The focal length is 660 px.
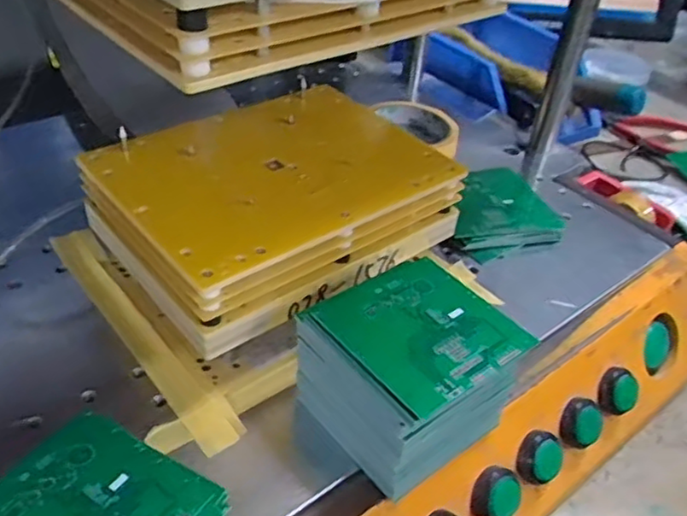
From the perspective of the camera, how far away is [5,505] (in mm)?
293

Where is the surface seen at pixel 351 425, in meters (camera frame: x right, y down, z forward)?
(0.004, 0.086, 0.344)

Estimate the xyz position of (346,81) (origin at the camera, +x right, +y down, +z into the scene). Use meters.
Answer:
(0.003, -0.199, 0.746)

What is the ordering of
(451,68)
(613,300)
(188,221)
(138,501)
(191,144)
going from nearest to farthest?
1. (138,501)
2. (188,221)
3. (191,144)
4. (613,300)
5. (451,68)

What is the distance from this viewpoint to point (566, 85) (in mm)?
575

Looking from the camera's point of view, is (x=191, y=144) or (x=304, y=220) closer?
(x=304, y=220)

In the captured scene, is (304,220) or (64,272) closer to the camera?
(304,220)

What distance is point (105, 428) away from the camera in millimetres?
327

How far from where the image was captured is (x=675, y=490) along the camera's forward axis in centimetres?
45.0

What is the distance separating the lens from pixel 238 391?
14.98 inches

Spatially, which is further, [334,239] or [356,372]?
[334,239]

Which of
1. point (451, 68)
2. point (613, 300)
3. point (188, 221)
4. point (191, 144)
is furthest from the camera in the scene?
point (451, 68)

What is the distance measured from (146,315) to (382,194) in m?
0.166

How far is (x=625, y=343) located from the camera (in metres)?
0.464

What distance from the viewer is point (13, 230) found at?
0.469m

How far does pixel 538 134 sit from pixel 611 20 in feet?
1.426

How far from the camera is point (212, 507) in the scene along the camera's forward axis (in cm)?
30.2

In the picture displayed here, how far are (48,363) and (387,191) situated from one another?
8.86 inches

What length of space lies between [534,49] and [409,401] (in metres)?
0.601

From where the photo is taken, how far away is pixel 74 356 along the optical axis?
1.298 ft

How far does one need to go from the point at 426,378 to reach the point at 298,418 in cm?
10.1

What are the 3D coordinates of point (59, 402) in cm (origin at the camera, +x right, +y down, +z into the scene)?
(-15.7, 8.0, 36.8)

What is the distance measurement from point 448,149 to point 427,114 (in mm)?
45
